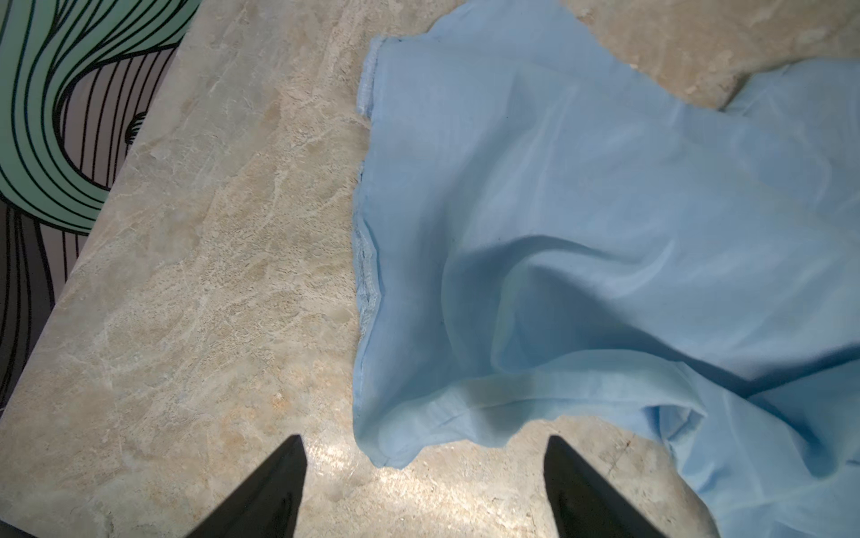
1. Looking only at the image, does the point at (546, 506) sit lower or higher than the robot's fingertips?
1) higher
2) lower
2) lower
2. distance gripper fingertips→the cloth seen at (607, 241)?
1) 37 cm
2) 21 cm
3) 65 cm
2) 21 cm
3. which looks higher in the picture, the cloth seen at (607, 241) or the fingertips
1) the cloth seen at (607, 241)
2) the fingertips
1) the cloth seen at (607, 241)
